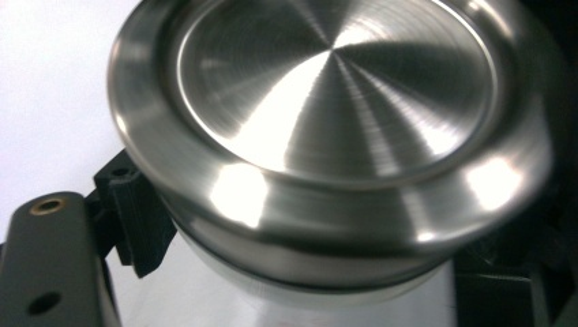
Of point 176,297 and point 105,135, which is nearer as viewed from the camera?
point 176,297

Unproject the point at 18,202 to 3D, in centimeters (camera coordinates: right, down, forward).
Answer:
(-20.1, 2.9, 21.8)

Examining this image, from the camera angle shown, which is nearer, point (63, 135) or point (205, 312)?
point (205, 312)

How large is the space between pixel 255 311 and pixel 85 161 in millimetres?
182

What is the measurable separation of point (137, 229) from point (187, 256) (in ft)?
0.47

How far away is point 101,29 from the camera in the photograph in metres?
0.33

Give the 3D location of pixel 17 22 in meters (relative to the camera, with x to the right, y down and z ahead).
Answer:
(-0.300, -0.156, 0.325)

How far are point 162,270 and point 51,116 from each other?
0.18 m

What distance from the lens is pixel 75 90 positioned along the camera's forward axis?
28.0cm

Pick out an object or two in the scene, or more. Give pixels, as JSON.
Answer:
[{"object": "metal lid", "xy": [334, 108]}]

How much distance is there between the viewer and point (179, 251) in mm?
208

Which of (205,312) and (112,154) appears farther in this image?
(112,154)

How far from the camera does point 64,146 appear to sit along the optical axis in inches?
9.68

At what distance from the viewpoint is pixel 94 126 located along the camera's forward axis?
10.22 inches

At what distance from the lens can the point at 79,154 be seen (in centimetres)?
24.3

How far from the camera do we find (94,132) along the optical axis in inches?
10.08

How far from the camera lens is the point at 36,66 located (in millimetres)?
293

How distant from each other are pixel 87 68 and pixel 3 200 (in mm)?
147
